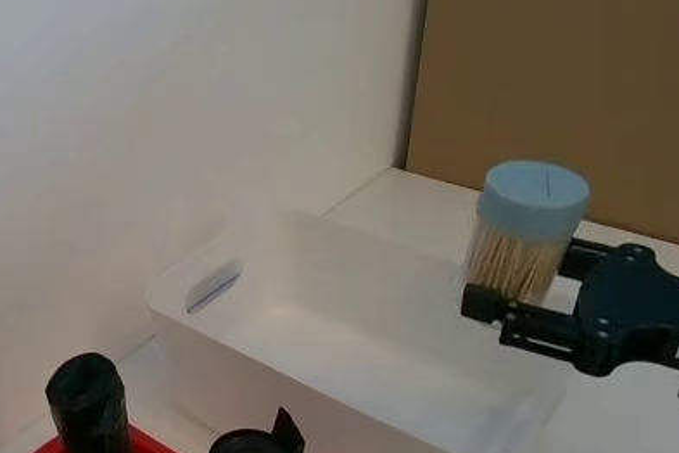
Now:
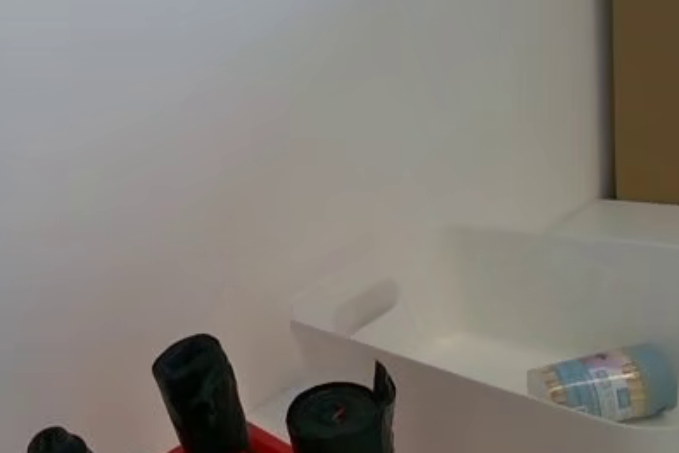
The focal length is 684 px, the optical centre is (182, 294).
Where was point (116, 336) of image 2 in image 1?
out of view
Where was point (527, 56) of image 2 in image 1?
[360, 35]
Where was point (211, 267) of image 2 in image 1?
[69, 244]
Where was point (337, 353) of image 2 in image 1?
[203, 349]
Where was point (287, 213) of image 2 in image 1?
[144, 187]
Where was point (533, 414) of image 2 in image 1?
[388, 434]
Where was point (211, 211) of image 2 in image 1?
[74, 188]
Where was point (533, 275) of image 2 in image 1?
[362, 268]
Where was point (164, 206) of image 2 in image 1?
[28, 184]
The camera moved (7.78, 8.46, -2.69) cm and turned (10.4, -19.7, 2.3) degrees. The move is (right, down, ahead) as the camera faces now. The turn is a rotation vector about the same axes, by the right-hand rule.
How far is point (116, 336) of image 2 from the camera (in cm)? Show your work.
Match in image 1: out of view, so can't triangulate
Estimated depth ≈ 55.0 cm
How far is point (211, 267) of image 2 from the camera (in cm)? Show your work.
Match in image 1: (69, 244)
Lens distortion: small
With the camera's turn undone = (69, 244) rotated by (-10.4, 19.7, -2.3) degrees = (308, 370)
Parallax in y = 370 − 267 = 103 px
Pixels from centre = 370 − 294 = 76 px
Depth = (focal length × move down − pixels from centre × move ahead) / parallax = (684 × 8.46 − 76 × (-2.69)) / 103 = (5786.64 − (-204.44)) / 103 = 5991.08 / 103 = 58.2 cm
